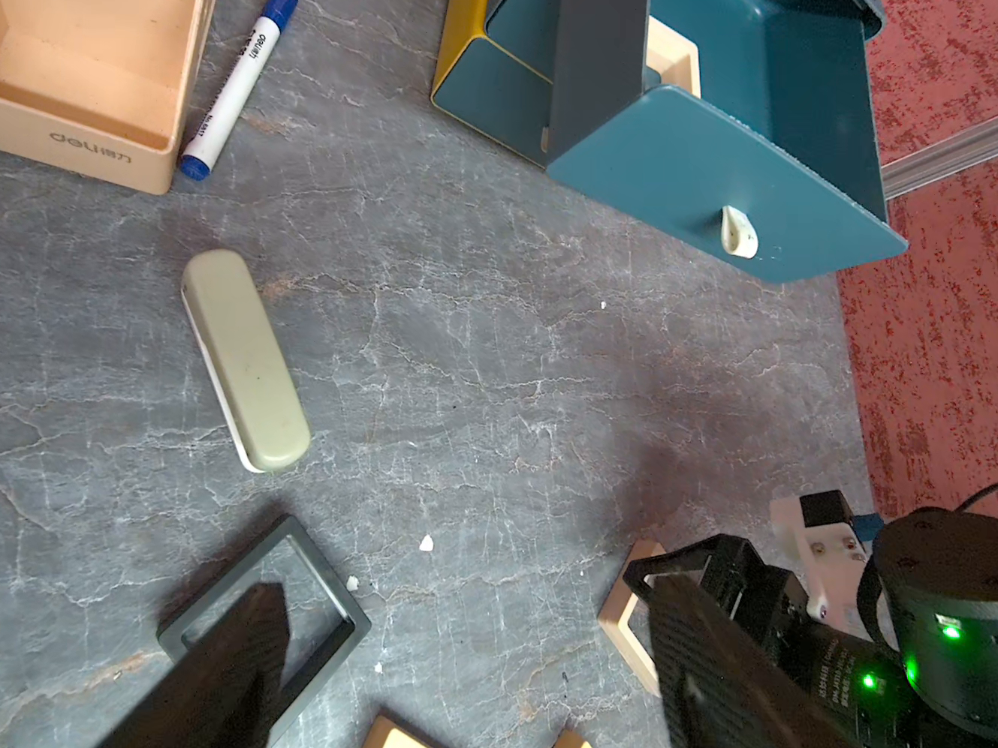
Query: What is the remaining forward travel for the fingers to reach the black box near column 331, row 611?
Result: ~113 millimetres
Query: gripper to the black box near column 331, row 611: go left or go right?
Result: left
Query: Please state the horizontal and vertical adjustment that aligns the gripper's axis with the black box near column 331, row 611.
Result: left by 74 millimetres, then down by 166 millimetres
